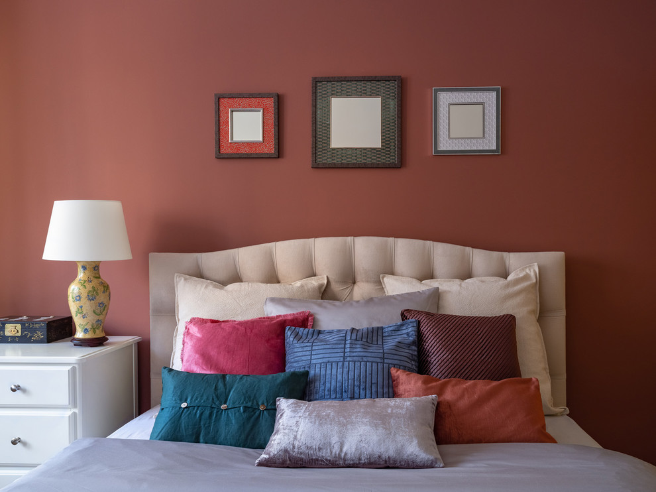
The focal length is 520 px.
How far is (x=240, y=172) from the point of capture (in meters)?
2.54

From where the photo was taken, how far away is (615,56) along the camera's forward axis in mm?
2434

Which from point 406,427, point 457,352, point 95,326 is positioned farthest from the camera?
point 95,326

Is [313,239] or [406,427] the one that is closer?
[406,427]

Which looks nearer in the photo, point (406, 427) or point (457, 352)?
point (406, 427)

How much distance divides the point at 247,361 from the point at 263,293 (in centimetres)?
42

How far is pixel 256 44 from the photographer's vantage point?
2508 millimetres

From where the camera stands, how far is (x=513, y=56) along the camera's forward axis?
2455 mm

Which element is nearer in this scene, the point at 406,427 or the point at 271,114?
the point at 406,427

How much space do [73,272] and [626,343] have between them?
2.70 metres

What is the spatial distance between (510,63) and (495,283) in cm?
107

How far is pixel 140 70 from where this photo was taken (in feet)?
8.33

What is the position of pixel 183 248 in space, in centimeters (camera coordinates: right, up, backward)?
(-71, -1, -255)

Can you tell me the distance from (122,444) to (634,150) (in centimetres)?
248

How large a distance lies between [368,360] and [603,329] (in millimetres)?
1344

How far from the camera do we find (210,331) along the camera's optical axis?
197 cm

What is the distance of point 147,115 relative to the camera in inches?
100

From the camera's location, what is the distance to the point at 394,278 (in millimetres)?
2307

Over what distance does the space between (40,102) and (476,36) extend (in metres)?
2.15

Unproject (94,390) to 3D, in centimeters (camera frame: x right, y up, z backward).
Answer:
(-97, -60, -215)

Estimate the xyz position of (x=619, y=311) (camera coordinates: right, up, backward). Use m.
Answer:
(1.38, -0.31, -2.44)

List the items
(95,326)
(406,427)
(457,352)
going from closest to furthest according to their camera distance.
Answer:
(406,427)
(457,352)
(95,326)

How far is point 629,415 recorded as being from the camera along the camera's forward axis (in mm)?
2441
